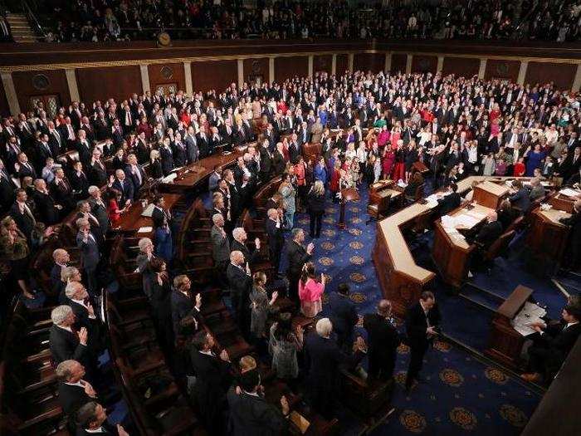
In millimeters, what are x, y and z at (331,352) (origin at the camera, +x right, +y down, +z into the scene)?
(442, 1447, 4227)

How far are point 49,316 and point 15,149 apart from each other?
5.98m

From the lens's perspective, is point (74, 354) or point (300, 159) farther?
point (300, 159)

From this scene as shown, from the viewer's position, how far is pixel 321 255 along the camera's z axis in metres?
8.57

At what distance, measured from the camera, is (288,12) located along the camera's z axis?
22781 millimetres

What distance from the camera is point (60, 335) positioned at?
4.26 meters

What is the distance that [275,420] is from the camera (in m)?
3.38

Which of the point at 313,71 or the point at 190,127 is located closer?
the point at 190,127

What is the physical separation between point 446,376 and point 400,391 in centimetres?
78

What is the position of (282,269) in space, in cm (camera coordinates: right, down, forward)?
(-16, 107, 820)

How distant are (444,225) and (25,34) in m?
16.2

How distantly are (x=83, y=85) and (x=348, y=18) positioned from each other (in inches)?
712

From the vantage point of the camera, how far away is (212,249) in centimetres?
723

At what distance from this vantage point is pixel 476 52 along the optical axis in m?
23.0

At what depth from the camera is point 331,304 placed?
17.1 ft

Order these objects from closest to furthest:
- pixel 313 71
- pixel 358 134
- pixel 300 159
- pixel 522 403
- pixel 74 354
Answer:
pixel 74 354 < pixel 522 403 < pixel 300 159 < pixel 358 134 < pixel 313 71

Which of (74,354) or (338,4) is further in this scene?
(338,4)

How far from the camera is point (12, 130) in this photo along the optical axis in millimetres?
10828

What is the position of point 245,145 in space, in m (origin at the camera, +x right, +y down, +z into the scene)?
(-1.49, -2.38, 12.93)

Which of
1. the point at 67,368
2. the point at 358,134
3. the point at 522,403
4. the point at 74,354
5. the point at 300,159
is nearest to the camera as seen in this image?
the point at 67,368

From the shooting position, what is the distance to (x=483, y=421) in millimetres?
4867

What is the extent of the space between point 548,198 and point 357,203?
4.60 m

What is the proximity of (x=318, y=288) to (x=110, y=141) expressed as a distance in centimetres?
876
